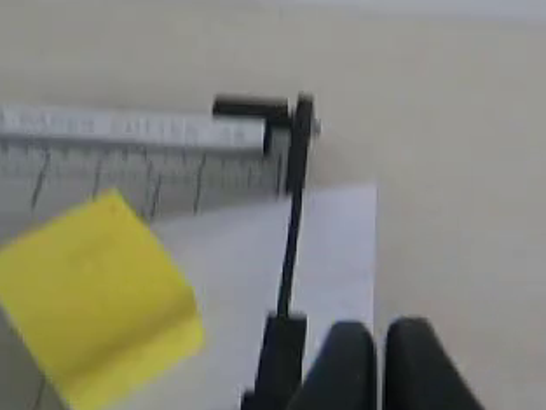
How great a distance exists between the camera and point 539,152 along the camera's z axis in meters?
0.496

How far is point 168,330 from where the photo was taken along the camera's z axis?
0.363 m

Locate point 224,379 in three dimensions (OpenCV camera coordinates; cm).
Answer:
(-2.1, 7.6, 38.9)

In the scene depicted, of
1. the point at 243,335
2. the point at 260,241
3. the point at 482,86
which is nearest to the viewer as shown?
the point at 243,335

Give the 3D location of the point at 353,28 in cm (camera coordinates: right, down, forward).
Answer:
(5.2, -11.6, 56.0)

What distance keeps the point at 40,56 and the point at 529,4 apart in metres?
0.313

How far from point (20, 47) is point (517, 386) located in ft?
1.182

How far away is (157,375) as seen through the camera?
39.1 cm

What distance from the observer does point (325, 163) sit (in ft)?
1.633

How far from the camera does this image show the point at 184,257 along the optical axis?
1.390ft

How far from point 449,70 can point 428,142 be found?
0.061 m

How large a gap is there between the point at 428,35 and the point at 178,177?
8.15 inches

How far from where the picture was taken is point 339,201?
0.482m

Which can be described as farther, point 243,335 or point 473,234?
point 473,234

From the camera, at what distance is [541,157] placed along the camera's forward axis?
1.622 feet

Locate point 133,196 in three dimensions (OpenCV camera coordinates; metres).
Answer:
(-0.069, -0.005, 0.444)

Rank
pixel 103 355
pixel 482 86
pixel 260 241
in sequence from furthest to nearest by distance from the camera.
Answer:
1. pixel 482 86
2. pixel 260 241
3. pixel 103 355

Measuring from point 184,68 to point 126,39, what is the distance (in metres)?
0.046

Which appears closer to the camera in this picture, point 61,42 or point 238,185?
point 238,185

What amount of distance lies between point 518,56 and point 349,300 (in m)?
0.211

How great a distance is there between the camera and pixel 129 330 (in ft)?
1.123

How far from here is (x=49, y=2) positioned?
1.900 feet

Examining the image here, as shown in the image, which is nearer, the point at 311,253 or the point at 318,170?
the point at 311,253
